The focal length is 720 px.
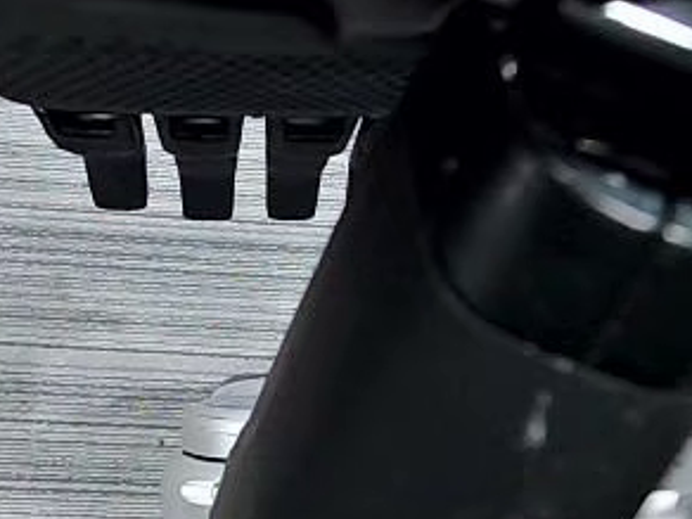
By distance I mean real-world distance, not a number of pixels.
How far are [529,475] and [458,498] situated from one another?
0.041 ft

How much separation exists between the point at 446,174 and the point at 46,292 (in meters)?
0.60

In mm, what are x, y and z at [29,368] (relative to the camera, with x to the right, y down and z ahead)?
(-273, 94, 587)

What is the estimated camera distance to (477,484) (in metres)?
0.08

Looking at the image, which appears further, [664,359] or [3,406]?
[3,406]

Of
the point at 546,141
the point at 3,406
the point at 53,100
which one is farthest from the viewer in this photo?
the point at 3,406

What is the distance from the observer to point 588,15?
63 mm

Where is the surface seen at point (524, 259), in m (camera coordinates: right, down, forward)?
(0.015, 0.000, 0.065)

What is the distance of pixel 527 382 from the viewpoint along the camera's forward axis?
2.76 inches

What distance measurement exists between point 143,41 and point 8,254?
1.992 ft

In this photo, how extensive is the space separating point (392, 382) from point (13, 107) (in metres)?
0.65

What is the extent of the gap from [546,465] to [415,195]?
0.03m

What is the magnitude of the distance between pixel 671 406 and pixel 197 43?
2.18 inches

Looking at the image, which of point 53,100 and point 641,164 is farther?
point 53,100

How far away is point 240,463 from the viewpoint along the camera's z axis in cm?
11.4

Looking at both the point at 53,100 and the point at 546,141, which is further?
the point at 53,100

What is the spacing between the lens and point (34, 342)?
59.3 centimetres

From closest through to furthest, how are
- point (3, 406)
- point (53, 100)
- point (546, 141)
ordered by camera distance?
point (546, 141)
point (53, 100)
point (3, 406)

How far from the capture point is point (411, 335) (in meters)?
0.09

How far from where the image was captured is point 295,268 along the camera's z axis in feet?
2.12

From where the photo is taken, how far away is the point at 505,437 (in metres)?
0.08

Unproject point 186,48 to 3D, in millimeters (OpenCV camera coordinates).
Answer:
(-16, -20, 69)

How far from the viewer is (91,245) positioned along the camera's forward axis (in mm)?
621
